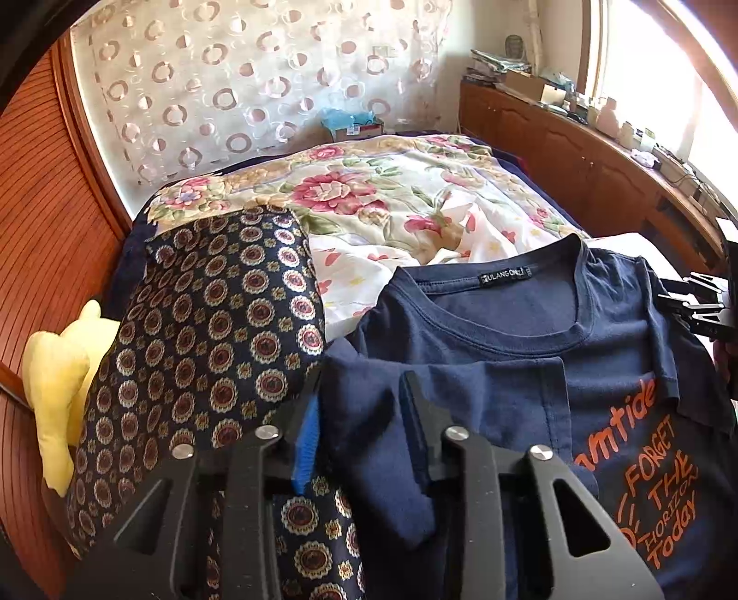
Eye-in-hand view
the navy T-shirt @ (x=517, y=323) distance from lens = 19.4 centimeters
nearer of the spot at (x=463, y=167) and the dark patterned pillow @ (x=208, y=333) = the dark patterned pillow @ (x=208, y=333)
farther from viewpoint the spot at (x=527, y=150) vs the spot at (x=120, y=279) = the spot at (x=527, y=150)
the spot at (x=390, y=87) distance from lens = 135.9 centimeters
